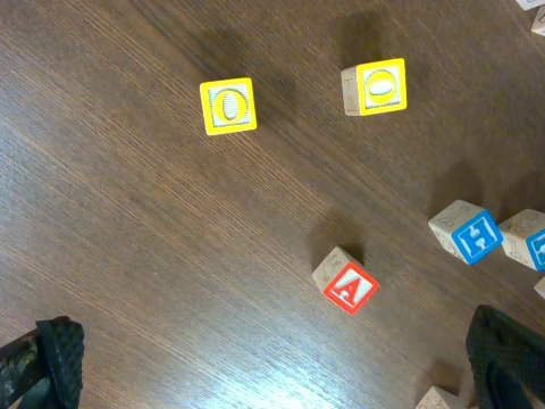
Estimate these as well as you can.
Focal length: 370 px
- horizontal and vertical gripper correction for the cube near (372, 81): Right: 2.6in, then up: 1.6in.
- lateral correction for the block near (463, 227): Right.
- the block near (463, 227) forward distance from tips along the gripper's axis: 5.8in.
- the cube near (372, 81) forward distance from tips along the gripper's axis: 6.3in.
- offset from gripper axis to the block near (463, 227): Right: 5.4in, then down: 2.0in.
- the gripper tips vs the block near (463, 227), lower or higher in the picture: Lower.
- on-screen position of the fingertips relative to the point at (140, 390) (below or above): Above.
